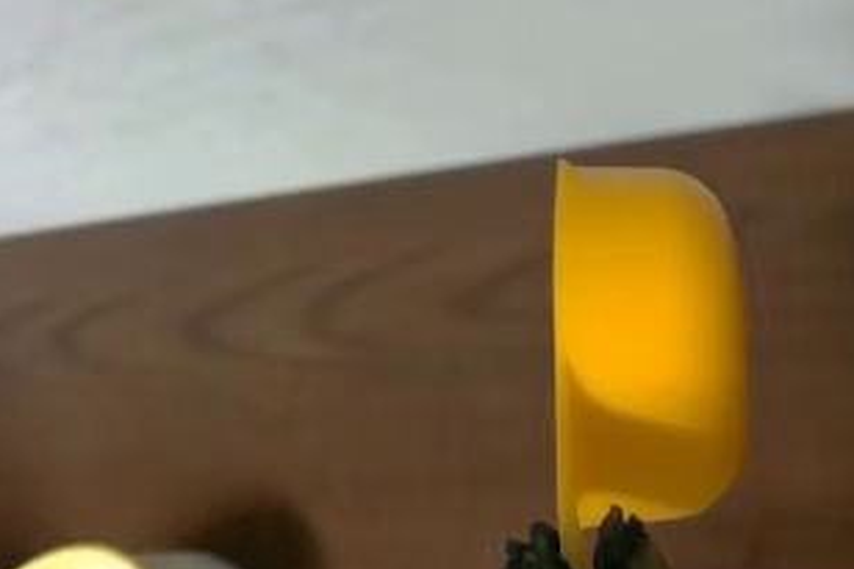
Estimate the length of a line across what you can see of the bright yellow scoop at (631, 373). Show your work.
Physical size ≈ 2.3 cm
Opposite edges: (555, 373), (744, 373)
Apparent size = 744 − 555 = 189 px
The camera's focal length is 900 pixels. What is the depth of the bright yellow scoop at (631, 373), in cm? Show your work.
Distance = focal length × physical size ÷ apparent size = 900 × 2.3 ÷ 189 = 11.0 cm
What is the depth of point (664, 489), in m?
0.10
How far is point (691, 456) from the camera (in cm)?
10.4
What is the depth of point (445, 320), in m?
0.52
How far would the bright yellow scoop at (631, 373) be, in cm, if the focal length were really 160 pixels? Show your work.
Distance = focal length × physical size ÷ apparent size = 160 × 2.3 ÷ 189 = 1.9 cm
